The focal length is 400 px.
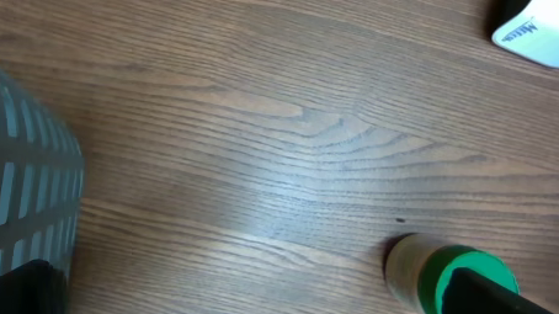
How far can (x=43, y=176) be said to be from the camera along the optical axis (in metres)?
0.21

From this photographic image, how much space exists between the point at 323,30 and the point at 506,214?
25.1 cm

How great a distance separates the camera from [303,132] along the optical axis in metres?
0.37

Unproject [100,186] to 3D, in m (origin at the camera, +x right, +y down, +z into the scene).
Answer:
(-0.154, 0.026, 0.335)

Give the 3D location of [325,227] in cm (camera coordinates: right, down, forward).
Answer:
(4.1, 6.3, 36.8)

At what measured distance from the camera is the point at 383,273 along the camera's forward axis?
14.81 inches

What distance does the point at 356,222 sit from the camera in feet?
1.23

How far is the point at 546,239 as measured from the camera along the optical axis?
40.7 cm

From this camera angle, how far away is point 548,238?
40.8 cm

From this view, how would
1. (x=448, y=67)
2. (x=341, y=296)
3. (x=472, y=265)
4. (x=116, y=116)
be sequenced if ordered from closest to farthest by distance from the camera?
(x=472, y=265), (x=116, y=116), (x=341, y=296), (x=448, y=67)

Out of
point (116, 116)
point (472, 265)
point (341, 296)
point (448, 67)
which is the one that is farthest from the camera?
point (448, 67)

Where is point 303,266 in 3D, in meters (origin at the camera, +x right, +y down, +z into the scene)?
(0.021, 0.098, 0.363)

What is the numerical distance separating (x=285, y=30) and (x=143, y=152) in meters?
0.17

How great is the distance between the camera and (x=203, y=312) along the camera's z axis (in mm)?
345

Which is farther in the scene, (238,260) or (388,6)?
(388,6)

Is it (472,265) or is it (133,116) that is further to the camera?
(133,116)

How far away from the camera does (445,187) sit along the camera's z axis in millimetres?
391

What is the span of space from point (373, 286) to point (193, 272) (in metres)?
0.16

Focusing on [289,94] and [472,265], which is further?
[289,94]

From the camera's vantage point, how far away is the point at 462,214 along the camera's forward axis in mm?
393

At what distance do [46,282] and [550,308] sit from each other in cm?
46.0

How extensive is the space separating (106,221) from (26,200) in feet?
0.49

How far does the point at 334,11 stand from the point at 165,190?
8.99 inches
